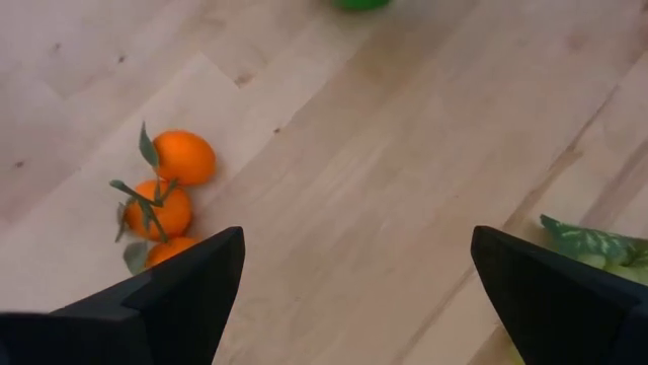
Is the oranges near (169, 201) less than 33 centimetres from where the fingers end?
yes

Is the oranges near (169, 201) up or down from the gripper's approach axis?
down

